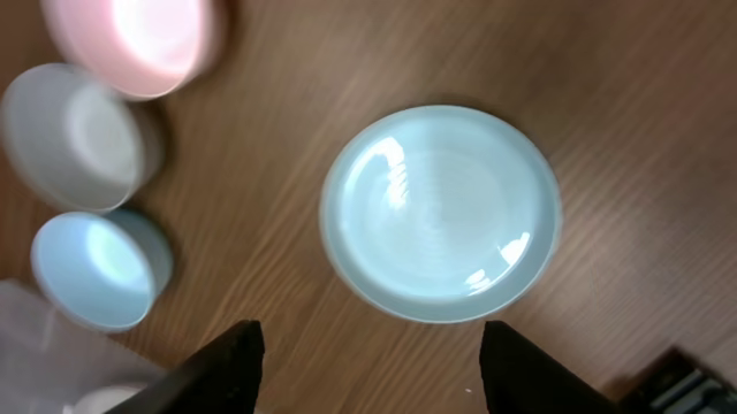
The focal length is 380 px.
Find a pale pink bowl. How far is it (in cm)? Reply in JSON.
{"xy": [144, 41], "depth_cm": 30.5}
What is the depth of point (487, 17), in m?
0.258
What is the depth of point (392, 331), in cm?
36.1
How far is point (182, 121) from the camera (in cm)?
32.4
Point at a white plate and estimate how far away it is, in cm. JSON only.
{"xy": [441, 217], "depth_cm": 31.2}
